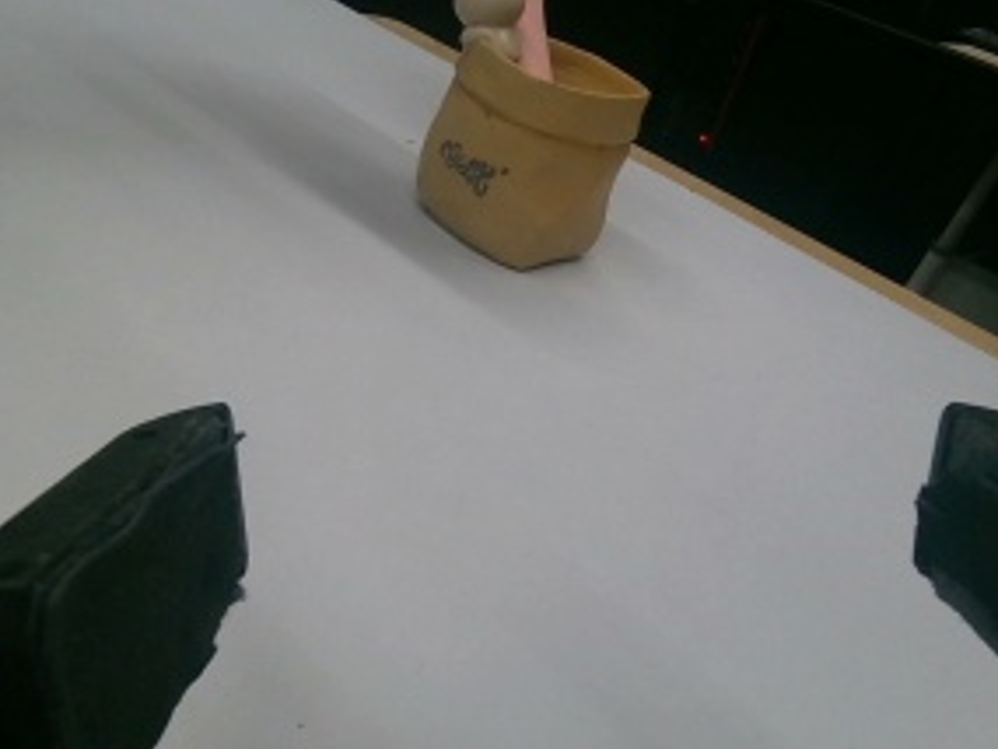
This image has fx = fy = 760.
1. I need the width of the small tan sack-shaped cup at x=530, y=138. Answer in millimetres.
76 millimetres.
